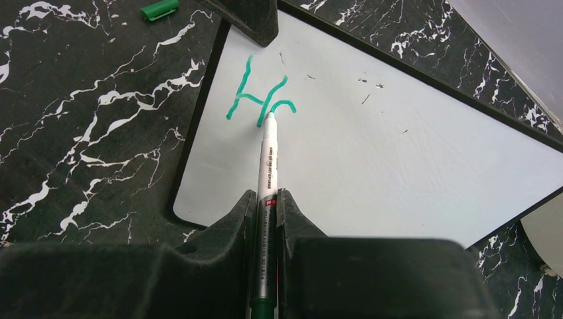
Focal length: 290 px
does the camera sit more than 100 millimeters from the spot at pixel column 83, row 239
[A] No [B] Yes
[B]
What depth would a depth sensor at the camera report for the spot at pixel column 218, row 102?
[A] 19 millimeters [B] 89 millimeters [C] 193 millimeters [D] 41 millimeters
[C]
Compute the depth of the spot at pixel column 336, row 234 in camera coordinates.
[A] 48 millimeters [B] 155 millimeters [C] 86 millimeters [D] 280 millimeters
[D]
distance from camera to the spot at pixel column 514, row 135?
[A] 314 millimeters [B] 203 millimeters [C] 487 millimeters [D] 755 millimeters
[B]
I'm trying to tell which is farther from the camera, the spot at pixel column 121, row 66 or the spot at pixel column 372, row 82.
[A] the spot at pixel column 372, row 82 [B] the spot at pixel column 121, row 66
[B]
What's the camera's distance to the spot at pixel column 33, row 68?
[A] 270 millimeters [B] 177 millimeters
[A]
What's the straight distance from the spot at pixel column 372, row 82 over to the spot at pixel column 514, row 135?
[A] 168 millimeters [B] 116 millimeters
[B]
